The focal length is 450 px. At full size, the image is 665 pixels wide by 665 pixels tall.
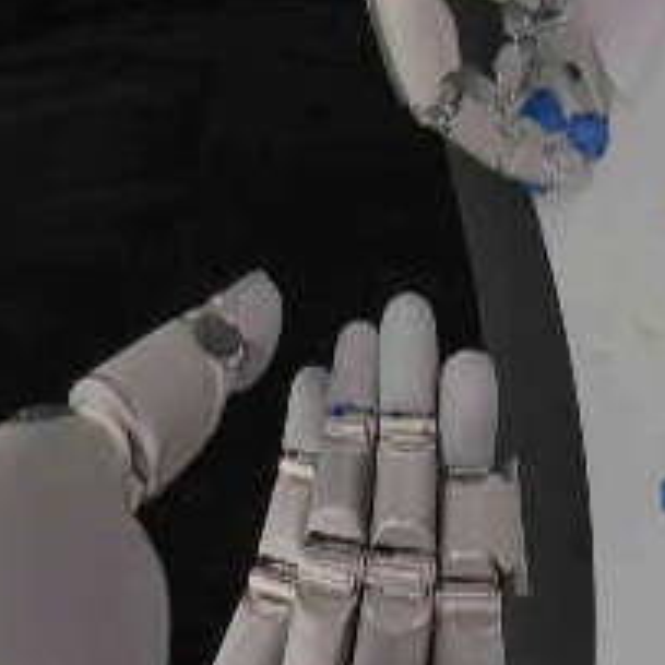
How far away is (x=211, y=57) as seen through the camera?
1.162 metres

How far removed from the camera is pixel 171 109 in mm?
1056

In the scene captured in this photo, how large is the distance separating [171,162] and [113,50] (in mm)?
519

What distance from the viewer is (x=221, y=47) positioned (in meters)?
1.185

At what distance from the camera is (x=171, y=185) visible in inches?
36.98

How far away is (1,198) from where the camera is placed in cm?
91.9

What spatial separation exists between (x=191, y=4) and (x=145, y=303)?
0.947 metres

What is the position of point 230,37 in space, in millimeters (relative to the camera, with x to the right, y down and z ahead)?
(-241, -689, 1210)

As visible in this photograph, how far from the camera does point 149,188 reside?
0.935 metres

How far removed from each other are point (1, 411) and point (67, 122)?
694mm

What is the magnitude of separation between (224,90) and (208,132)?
0.469 ft

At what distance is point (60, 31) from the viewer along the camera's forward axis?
125.5 cm

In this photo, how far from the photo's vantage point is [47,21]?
4.144ft

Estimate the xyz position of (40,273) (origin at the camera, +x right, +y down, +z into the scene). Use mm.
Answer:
(-606, -129, 826)

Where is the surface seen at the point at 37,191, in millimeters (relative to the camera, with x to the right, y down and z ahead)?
(-686, -315, 931)

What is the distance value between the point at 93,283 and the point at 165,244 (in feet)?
0.529

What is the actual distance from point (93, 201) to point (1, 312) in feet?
0.961

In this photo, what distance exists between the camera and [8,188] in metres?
0.934
